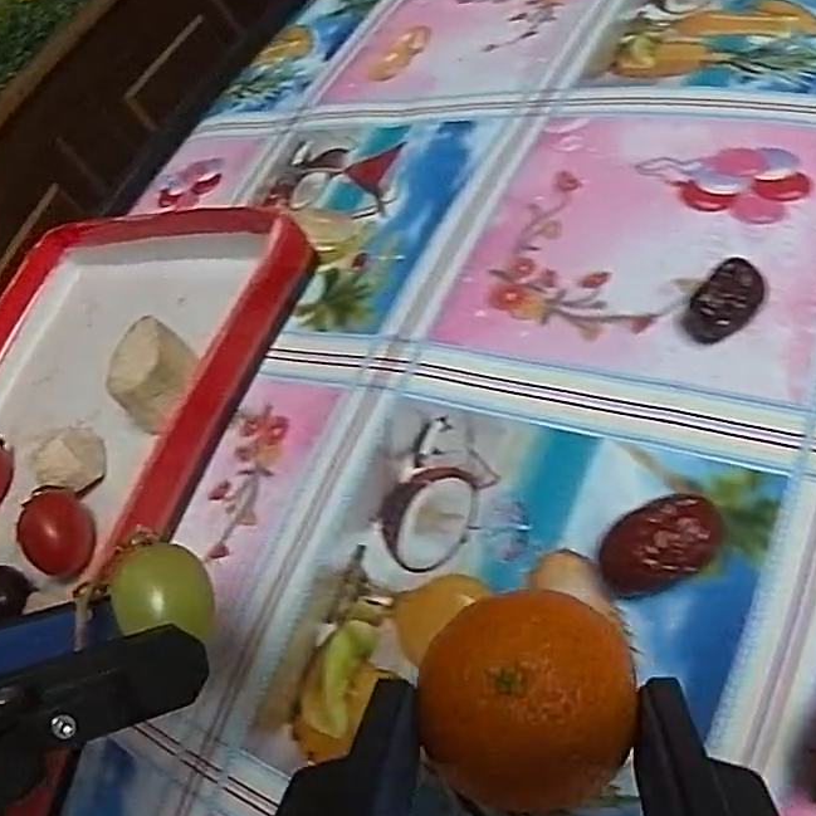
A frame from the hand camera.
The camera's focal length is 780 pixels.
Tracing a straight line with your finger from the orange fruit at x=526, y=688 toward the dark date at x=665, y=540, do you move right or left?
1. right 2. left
1
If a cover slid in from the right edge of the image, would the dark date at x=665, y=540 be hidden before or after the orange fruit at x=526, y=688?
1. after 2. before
2
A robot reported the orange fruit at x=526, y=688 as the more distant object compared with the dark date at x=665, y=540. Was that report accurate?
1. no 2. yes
1
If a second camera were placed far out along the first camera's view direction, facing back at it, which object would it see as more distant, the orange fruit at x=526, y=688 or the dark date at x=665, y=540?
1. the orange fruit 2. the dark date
1
